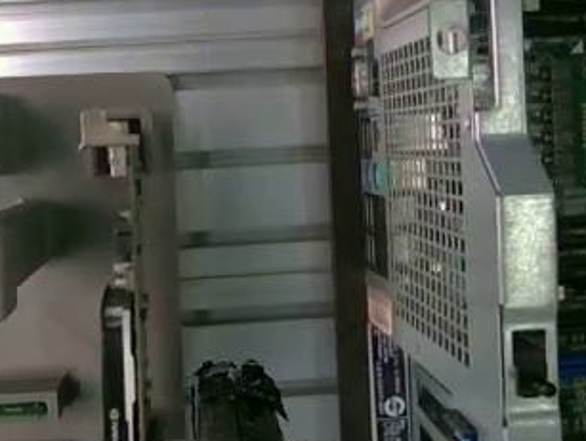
> Check the photo: how much farther is pixel [378, 291] than pixel [20, 277], in centimetres?
9.9 cm
> How far is pixel [512, 20] from where the picture was taken, in centimetres?
23.3 cm
> How far does pixel [310, 304] lie from the point of view of this shot, in centimetres?
39.1 cm
> At what distance from the camera does pixel [147, 333] appear, in centimetres?
37.3 cm
> Please estimate how far pixel [147, 333] lies from pixel [35, 14]. In centimetres, please.
16.9 cm
> Find the distance between pixel [35, 14] and the camera. In centimetres, please.
35.5 cm
> What's the z-distance of pixel [344, 233] from the camera, in centimetres?
37.2 cm
